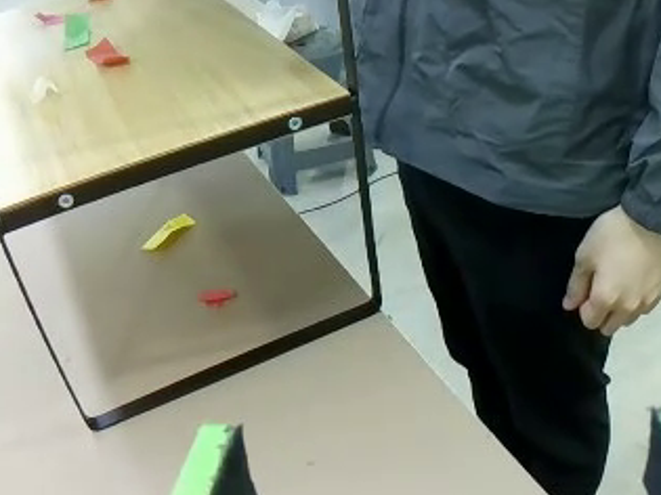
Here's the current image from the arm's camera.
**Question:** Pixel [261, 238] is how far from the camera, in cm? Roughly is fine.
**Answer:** around 60 centimeters

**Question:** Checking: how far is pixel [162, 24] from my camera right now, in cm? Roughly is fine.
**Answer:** around 56 centimeters

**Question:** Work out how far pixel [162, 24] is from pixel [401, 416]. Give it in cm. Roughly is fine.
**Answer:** around 35 centimeters

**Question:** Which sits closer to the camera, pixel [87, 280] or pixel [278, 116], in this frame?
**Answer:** pixel [278, 116]

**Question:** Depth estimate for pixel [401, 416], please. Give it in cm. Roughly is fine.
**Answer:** around 44 centimeters

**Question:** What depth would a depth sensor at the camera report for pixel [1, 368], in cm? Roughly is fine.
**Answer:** around 51 centimeters

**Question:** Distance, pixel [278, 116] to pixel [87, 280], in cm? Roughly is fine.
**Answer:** around 26 centimeters

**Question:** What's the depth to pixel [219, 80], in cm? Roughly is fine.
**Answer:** around 46 centimeters

